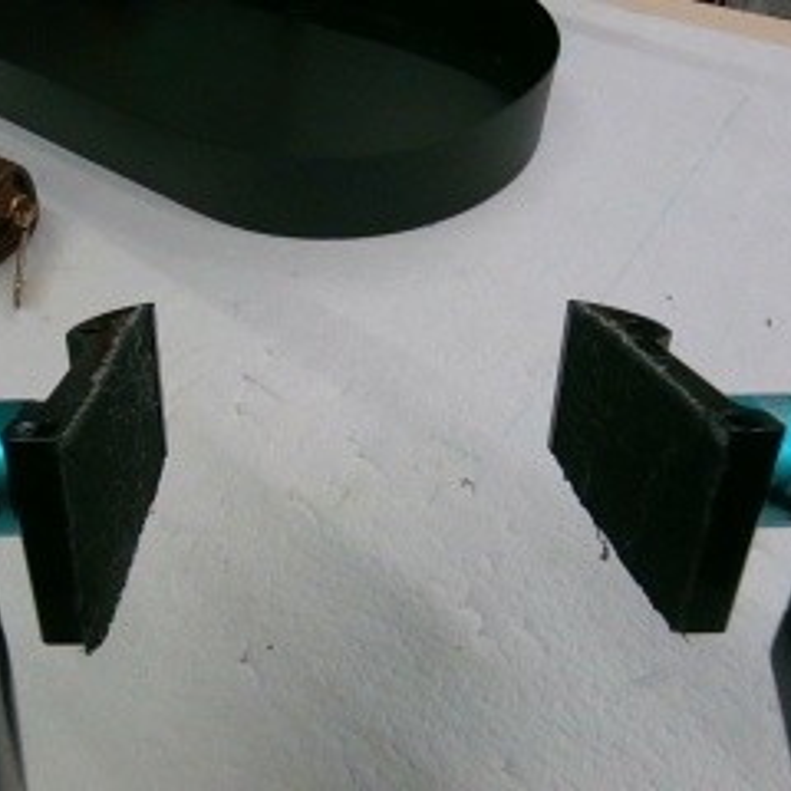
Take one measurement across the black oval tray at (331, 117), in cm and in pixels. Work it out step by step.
Real size ≈ 19.8 cm
Edges: (11, 118), (542, 118)
Size in pixels = 542 - 11 = 531 px
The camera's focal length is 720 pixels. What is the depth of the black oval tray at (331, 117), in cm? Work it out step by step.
Distance from the camera = focal length * real size / size in pixels = 720 * 19.8 / 531 = 26.8 cm
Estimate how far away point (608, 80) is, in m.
0.28
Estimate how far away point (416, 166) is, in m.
0.21
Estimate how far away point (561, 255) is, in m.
0.21
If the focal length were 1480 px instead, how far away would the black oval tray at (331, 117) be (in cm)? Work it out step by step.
Distance from the camera = focal length * real size / size in pixels = 1480 * 19.8 / 531 = 55.2 cm
